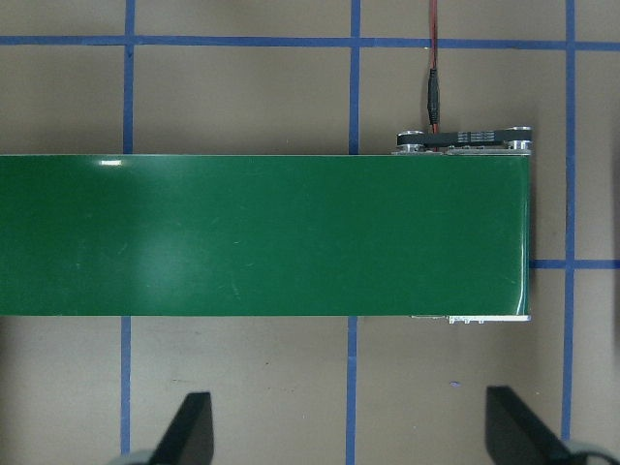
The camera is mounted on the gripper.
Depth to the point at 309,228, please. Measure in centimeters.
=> Close to 41.6 cm.
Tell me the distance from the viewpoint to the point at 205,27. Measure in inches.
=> Maybe 18.9 in.
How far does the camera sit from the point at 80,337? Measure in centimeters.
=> 48.3 cm or so.
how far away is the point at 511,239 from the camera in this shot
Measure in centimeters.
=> The depth is 42.1 cm.
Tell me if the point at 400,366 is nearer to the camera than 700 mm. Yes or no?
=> yes
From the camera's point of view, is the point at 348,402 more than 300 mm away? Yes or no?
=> yes
